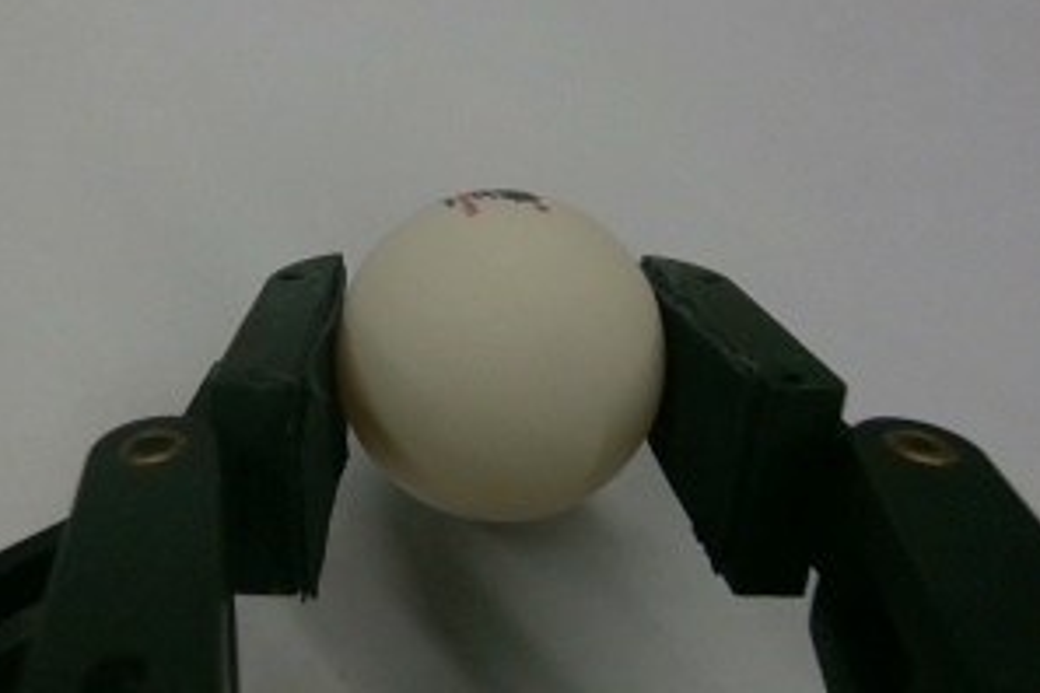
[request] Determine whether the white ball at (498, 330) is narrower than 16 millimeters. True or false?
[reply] false
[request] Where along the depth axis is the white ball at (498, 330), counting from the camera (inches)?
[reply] The camera is 2.8 inches from the white ball at (498, 330).
